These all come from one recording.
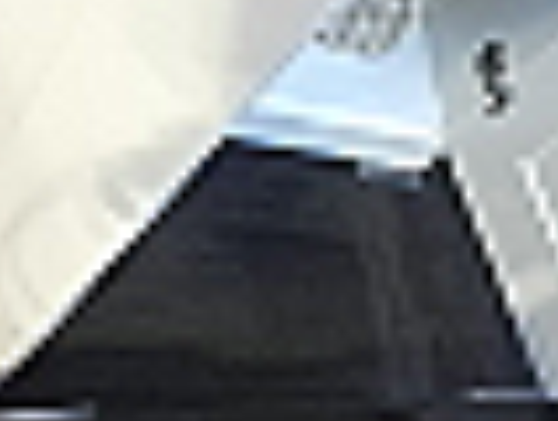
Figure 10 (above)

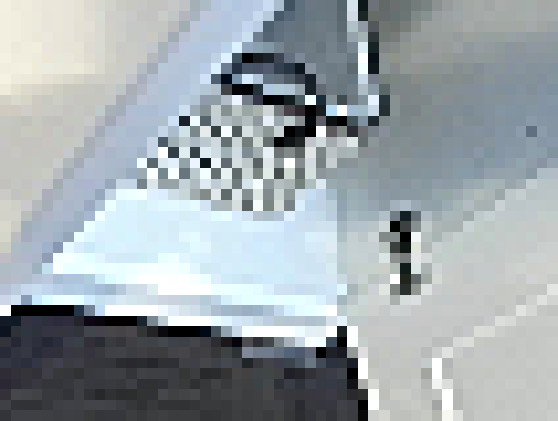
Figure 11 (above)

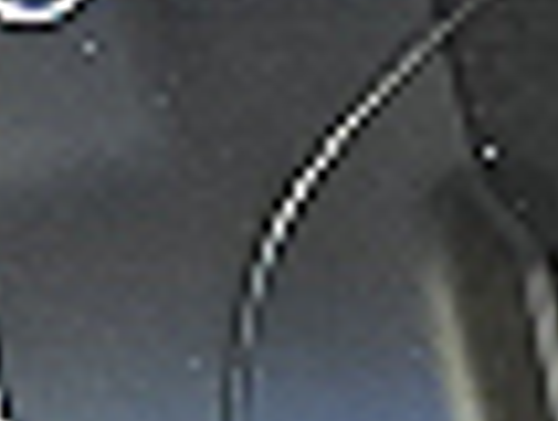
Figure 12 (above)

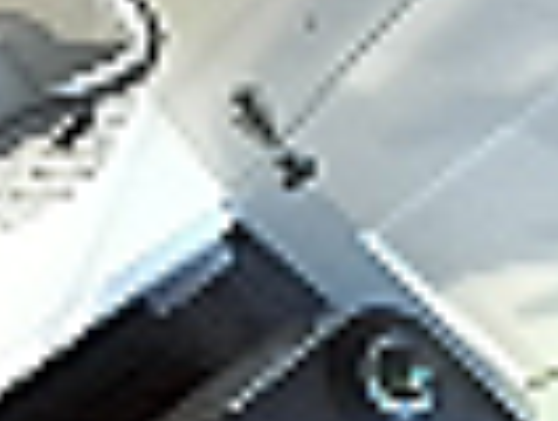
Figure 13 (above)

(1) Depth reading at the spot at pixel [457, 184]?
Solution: 66.7 cm
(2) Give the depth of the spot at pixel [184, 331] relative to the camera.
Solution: 91.6 cm
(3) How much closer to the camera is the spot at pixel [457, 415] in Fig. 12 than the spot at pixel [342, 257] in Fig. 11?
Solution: 65.4 cm
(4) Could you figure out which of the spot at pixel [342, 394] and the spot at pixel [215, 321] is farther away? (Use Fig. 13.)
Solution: the spot at pixel [215, 321]
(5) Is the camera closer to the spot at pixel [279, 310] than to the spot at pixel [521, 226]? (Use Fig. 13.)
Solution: no
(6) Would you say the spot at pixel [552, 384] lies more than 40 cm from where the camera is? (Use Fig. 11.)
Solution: yes
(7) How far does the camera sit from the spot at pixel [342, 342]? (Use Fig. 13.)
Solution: 62.7 cm
